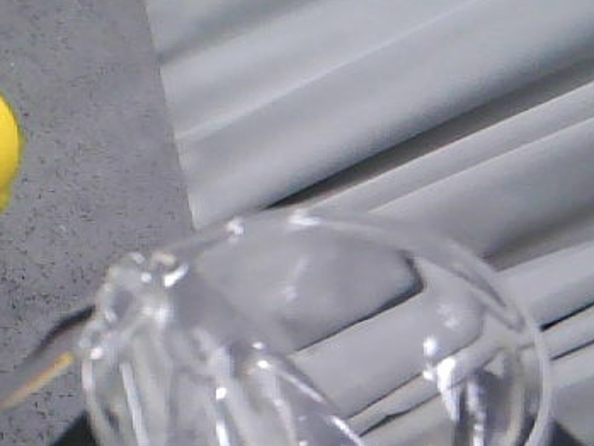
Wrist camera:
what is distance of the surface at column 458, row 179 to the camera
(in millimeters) It's about 622 mm away.
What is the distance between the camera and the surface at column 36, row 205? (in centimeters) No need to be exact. That's 50 cm.
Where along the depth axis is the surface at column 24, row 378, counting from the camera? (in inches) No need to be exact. The depth is 17 in.
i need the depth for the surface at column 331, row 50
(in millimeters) Close to 747 mm.
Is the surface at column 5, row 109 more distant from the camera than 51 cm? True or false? false
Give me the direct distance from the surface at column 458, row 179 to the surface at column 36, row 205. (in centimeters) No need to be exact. Roughly 30 cm.
